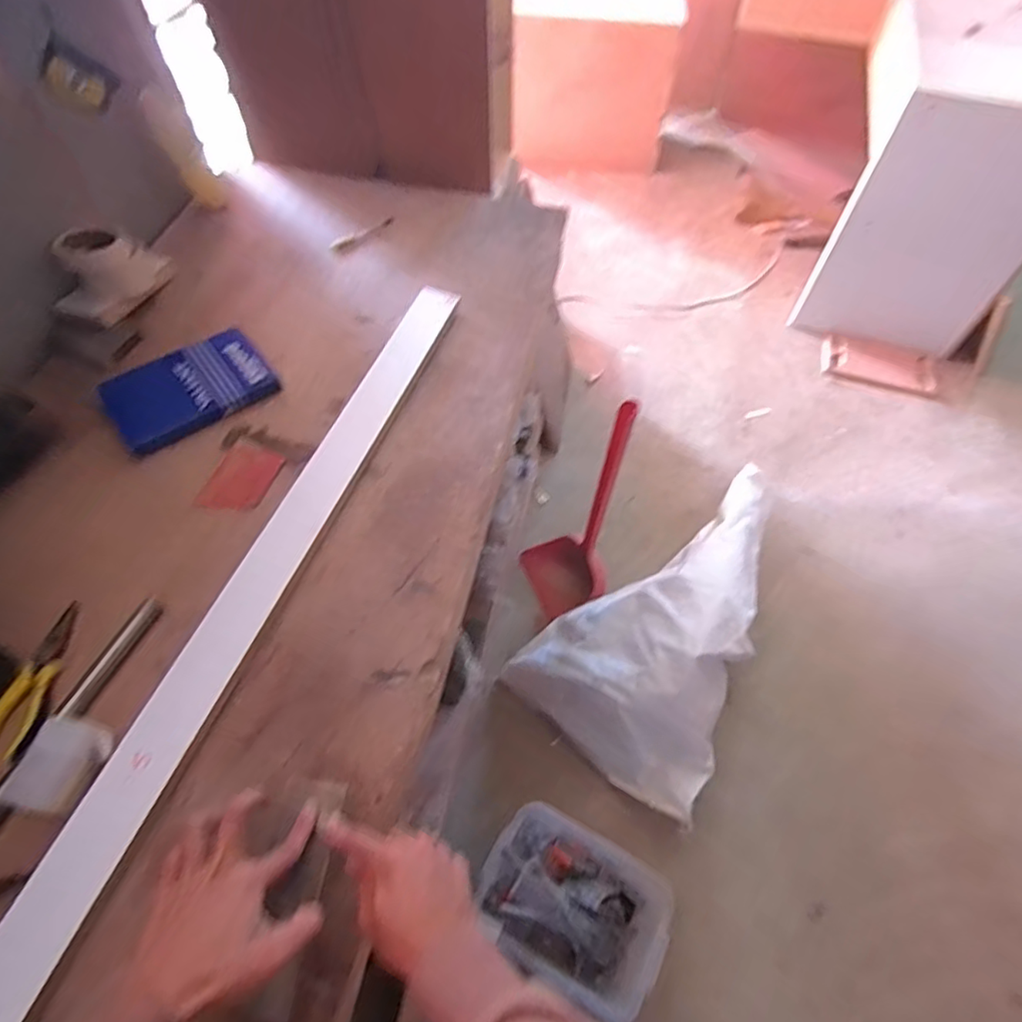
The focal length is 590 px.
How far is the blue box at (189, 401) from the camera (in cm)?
85.5
